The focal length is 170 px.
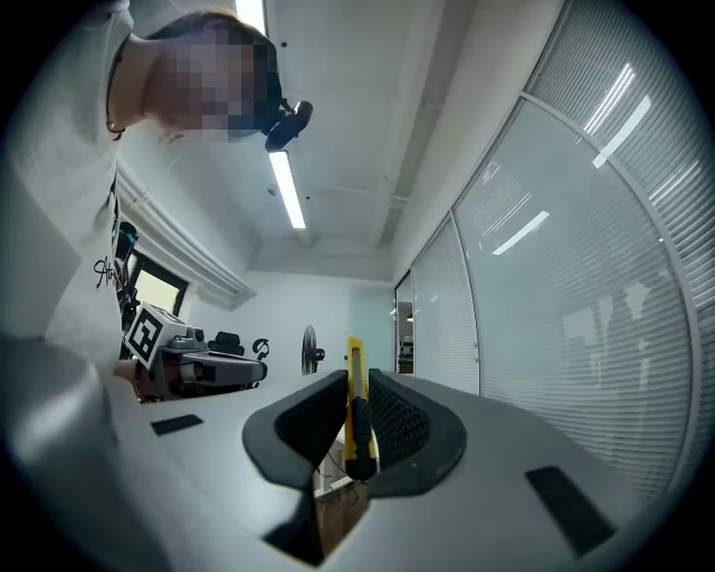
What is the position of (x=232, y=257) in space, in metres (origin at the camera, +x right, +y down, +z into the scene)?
(-2.435, -0.560, 2.696)

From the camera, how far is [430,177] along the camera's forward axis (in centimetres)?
178.5

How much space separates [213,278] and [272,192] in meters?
1.792

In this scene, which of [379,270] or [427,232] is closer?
[427,232]

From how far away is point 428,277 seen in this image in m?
1.854

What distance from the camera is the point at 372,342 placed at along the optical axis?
2851mm

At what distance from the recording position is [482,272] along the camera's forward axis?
1.013m

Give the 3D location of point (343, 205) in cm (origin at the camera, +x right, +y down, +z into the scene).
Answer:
(-32.3, -142.4, 273.4)

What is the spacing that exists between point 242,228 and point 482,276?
12.524ft

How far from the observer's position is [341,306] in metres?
3.040

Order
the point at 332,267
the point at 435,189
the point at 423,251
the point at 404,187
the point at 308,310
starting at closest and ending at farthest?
the point at 435,189 → the point at 423,251 → the point at 404,187 → the point at 308,310 → the point at 332,267

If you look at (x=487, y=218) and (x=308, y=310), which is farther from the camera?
(x=308, y=310)

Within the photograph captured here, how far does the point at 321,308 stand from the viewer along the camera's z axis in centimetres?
299.2

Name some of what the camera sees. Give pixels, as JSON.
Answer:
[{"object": "yellow utility knife", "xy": [355, 401]}]

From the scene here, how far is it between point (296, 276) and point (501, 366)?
327.7 centimetres

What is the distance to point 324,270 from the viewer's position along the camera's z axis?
10.785ft

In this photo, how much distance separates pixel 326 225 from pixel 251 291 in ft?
6.375

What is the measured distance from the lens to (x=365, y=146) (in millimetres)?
1820
